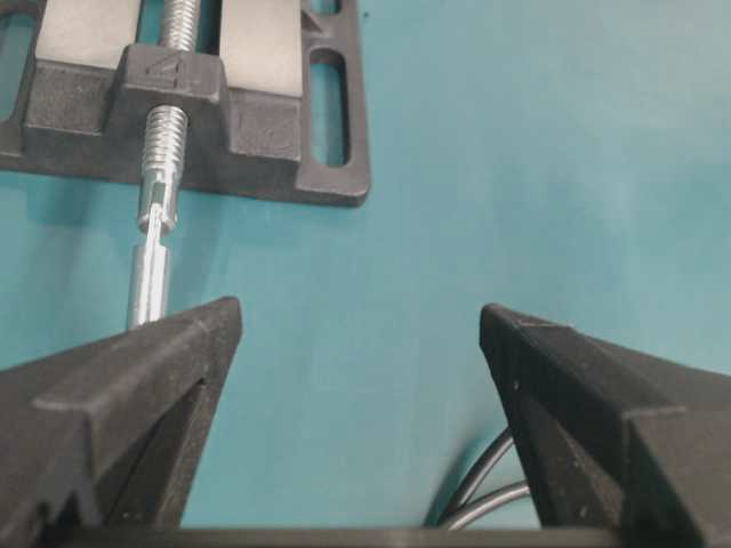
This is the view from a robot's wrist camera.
| the screw rod at (154, 257) vs the surface at (244, 81) nearer | screw rod at (154, 257) |
| depth to the vise at (184, 93) (cm) | 24.0 |
| measured depth of the surface at (115, 191) (cm) | 27.6 |
| the surface at (695, 299) depth from viewpoint (cm) | 33.2 |
| farther from viewpoint the surface at (612, 518) vs the surface at (513, 43) | surface at (513, 43) |
| the surface at (335, 242) z distance from camera (cm) | 29.3 |
| direct distance the surface at (695, 299)–the vise at (184, 93) (cm) | 24.2 |
